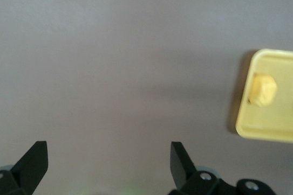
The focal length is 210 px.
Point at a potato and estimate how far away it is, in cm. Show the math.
Position in the image: (262, 90)
Edges: (258, 106), (267, 75)
Size in pixels = √((267 − 258)² + (106 − 75)²) = 32 px
True size ≈ 9.1 cm
Distance from the camera = focal length × true size / size in pixels = 210 × 9.1 / 32 = 59.7 cm
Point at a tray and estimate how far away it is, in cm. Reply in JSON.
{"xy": [265, 131], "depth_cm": 62.9}
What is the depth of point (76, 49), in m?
0.601
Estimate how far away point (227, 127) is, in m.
0.634
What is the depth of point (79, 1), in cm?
57.3
